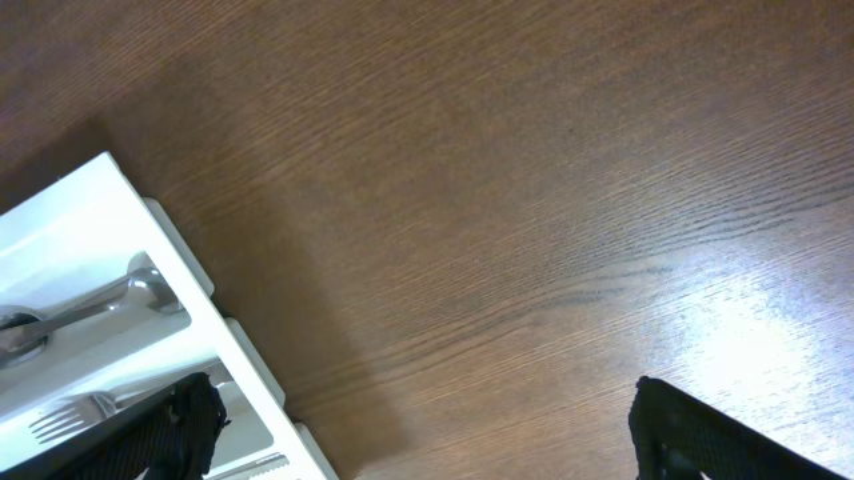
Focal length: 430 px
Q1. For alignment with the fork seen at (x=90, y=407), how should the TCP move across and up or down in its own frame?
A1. 29.8 cm left, 22.4 cm down.

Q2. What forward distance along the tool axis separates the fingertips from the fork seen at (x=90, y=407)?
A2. 21.0 cm.

